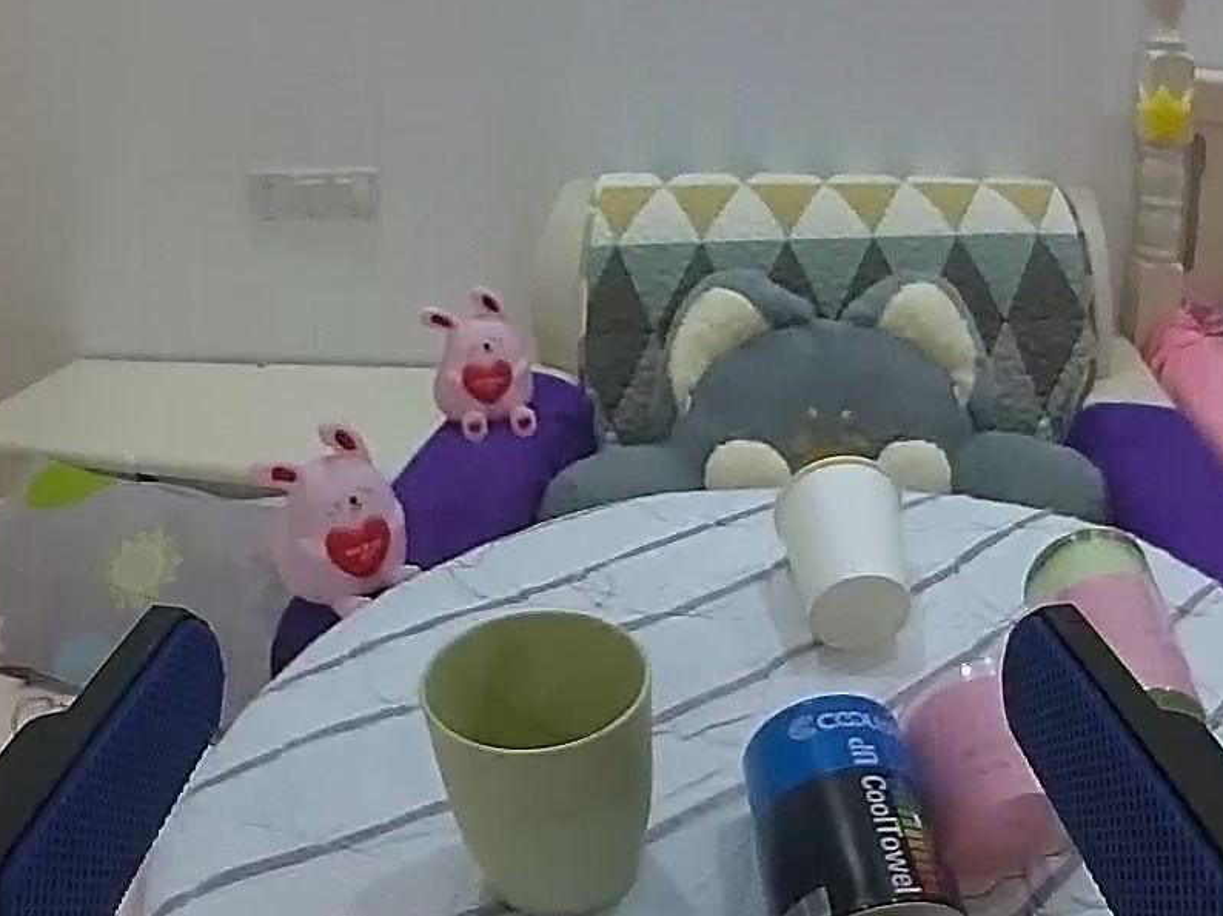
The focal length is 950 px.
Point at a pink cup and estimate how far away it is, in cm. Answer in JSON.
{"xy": [975, 776], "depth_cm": 30.5}
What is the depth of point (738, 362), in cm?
109.1
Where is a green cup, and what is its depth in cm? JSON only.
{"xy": [544, 768], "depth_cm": 27.5}
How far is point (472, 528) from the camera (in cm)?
90.3
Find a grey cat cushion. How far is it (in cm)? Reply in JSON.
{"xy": [821, 404], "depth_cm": 103.9}
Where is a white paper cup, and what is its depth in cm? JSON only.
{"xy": [844, 573], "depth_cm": 44.5}
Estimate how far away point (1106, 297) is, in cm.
112.8
